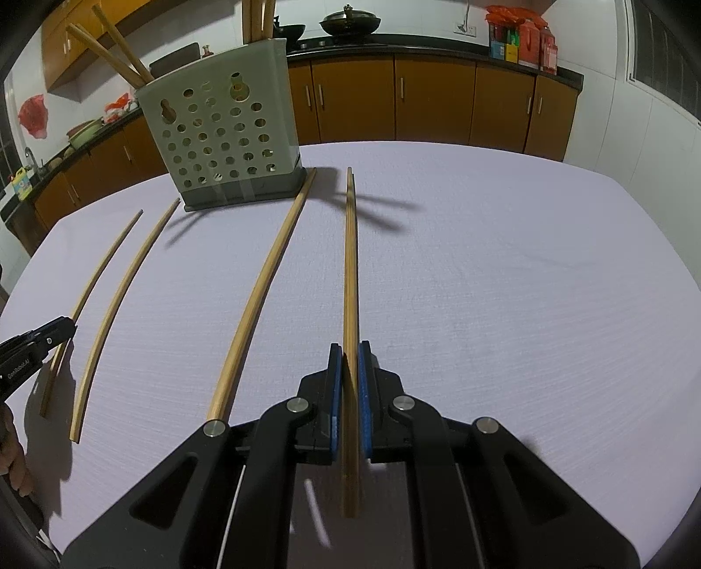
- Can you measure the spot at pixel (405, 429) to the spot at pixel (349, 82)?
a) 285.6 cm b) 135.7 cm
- b) 135.7 cm
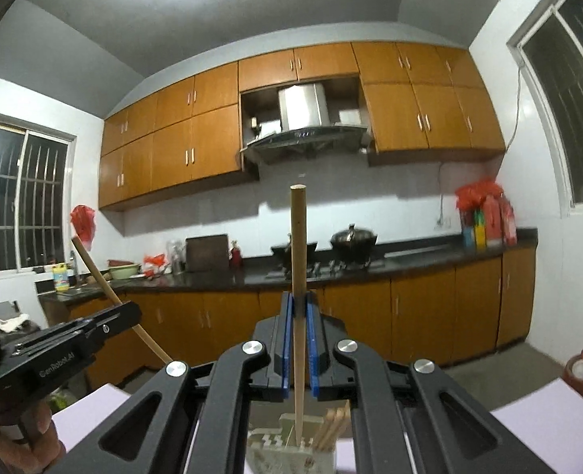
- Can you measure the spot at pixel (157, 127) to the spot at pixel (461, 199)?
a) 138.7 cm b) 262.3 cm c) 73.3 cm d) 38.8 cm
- b) 262.3 cm
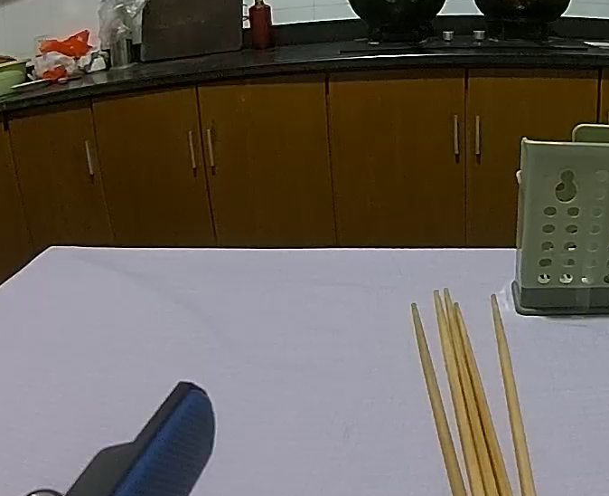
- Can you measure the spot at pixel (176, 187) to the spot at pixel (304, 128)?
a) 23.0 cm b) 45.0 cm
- b) 45.0 cm
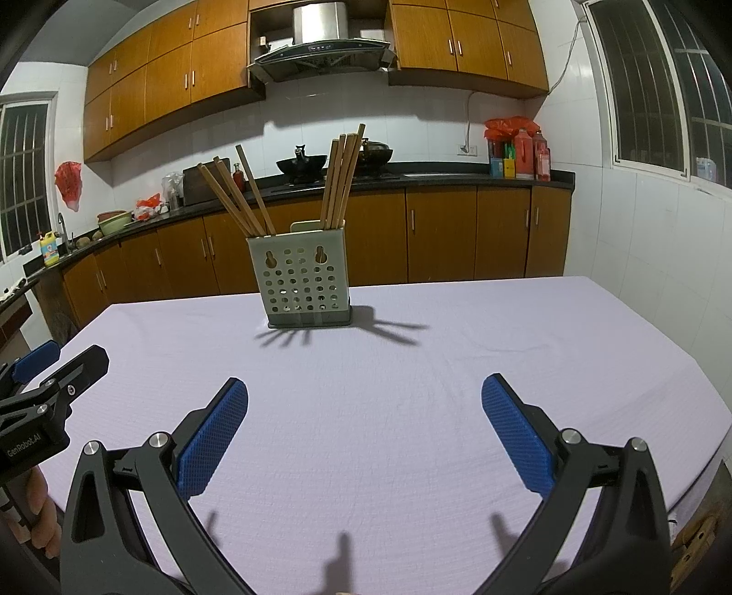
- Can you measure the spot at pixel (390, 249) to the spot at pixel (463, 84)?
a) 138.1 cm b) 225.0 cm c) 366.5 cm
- a) 138.1 cm
